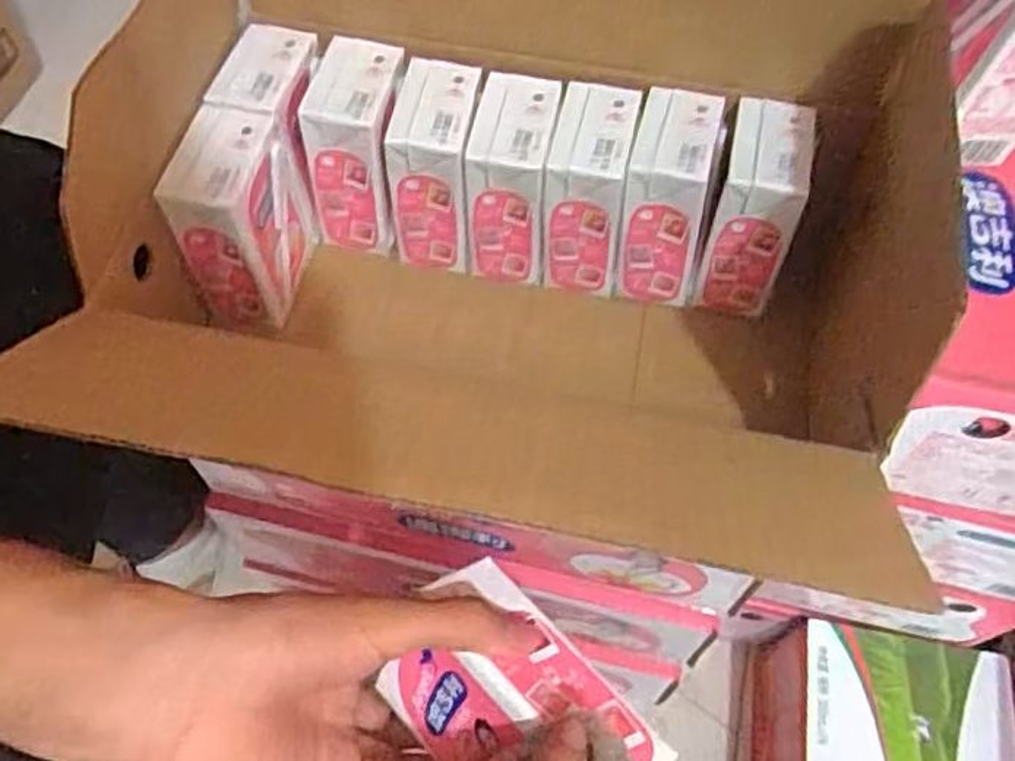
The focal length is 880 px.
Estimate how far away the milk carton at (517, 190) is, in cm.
51.1
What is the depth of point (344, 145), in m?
0.493
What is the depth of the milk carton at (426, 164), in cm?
51.3
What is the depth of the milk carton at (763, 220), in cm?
49.3
